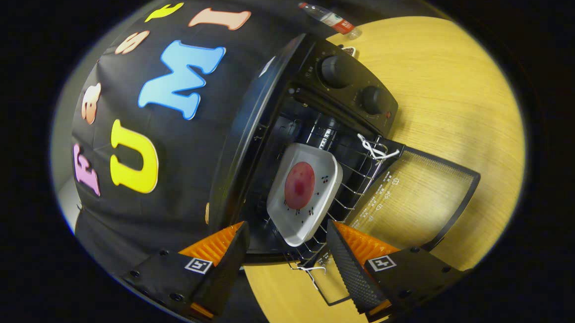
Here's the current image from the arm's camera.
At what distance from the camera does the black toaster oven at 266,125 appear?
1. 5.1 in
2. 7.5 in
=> 1
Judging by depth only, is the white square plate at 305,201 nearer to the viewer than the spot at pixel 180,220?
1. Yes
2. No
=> 1
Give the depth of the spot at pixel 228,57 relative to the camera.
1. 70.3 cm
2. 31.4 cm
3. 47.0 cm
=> 3
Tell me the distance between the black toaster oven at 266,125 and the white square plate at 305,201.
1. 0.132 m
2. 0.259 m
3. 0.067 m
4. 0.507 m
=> 1
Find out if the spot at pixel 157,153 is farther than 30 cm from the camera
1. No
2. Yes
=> 2
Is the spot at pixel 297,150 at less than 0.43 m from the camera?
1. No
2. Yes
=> 2
